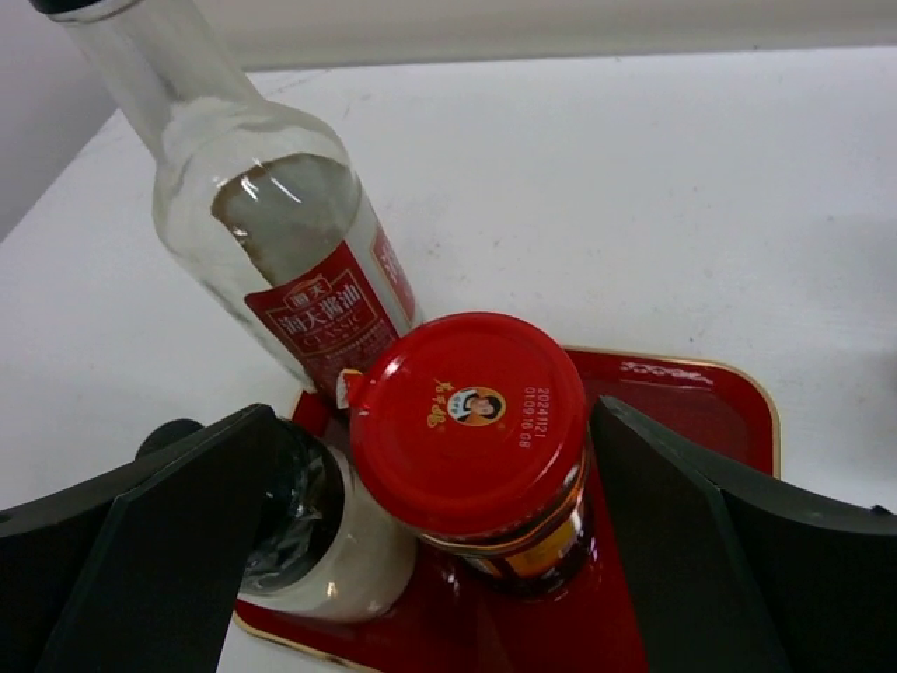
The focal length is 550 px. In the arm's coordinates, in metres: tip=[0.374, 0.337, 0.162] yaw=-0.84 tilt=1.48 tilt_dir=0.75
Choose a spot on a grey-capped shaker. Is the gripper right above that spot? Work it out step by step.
Grey-capped shaker: pixel (330, 540)
Spot straight below the gripper: (434, 416)
Offset right in the picture ≈ -0.051 m
Offset up in the picture ≈ -0.017 m
Picture right, in the arm's axes = (cos(yaw), sin(yaw)) = (cos(-0.84), sin(-0.84)) = (0.667, -0.745)
Picture up, in the arm's axes = (-sin(yaw), cos(yaw)) = (0.745, 0.667)
Move = offset right × picture right + offset up × picture up = -0.051 × (0.667, -0.745) + (-0.017) × (0.745, 0.667) = (-0.047, 0.027) m
New position = tip + move = (0.374, 0.337) + (-0.047, 0.027) = (0.327, 0.364) m
Length of the move = √((-0.047)² + 0.027²) = 0.054 m
Lined up (within 0.02 m)? 0.054 ≥ 0.02, so no
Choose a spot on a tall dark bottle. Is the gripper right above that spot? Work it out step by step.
Tall dark bottle: pixel (281, 267)
Spot straight below the gripper: (434, 416)
Offset right in the picture ≈ -0.041 m
Offset up in the picture ≈ 0.043 m
Picture right, in the arm's axes = (cos(yaw), sin(yaw)) = (cos(-0.84), sin(-0.84)) = (0.667, -0.745)
Picture up, in the arm's axes = (-sin(yaw), cos(yaw)) = (0.745, 0.667)
Move = offset right × picture right + offset up × picture up = -0.041 × (0.667, -0.745) + 0.043 × (0.745, 0.667) = (0.005, 0.059) m
New position = tip + move = (0.374, 0.337) + (0.005, 0.059) = (0.379, 0.396) m
Length of the move = √(0.005² + 0.059²) = 0.059 m
Lined up (within 0.02 m)? 0.059 ≥ 0.02, so no
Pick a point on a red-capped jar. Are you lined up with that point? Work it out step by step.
Red-capped jar: pixel (477, 400)
Spot straight below the gripper: (434, 416)
Offset right in the picture ≈ 0.013 m
Offset up in the picture ≈ 0.004 m
Picture right, in the arm's axes = (cos(yaw), sin(yaw)) = (cos(-0.84), sin(-0.84)) = (0.667, -0.745)
Picture up, in the arm's axes = (-sin(yaw), cos(yaw)) = (0.745, 0.667)
Move = offset right × picture right + offset up × picture up = 0.013 × (0.667, -0.745) + 0.004 × (0.745, 0.667) = (0.012, -0.007) m
New position = tip + move = (0.374, 0.337) + (0.012, -0.007) = (0.386, 0.330) m
Length of the move = √(0.012² + (-0.007)²) = 0.014 m
Lined up (within 0.02 m)? 0.014 < 0.02, so yes
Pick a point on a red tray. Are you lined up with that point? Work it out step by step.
Red tray: pixel (729, 386)
Spot straight below the gripper: (434, 416)
Offset right in the picture ≈ 0.112 m
Offset up in the picture ≈ 0.061 m
Picture right, in the arm's axes = (cos(yaw), sin(yaw)) = (cos(-0.84), sin(-0.84)) = (0.667, -0.745)
Picture up, in the arm's axes = (-sin(yaw), cos(yaw)) = (0.745, 0.667)
Move = offset right × picture right + offset up × picture up = 0.112 × (0.667, -0.745) + 0.061 × (0.745, 0.667) = (0.120, -0.043) m
New position = tip + move = (0.374, 0.337) + (0.120, -0.043) = (0.494, 0.294) m
Length of the move = √(0.120² + (-0.043)²) = 0.127 m
Lined up (within 0.02 m)? 0.127 ≥ 0.02, so no
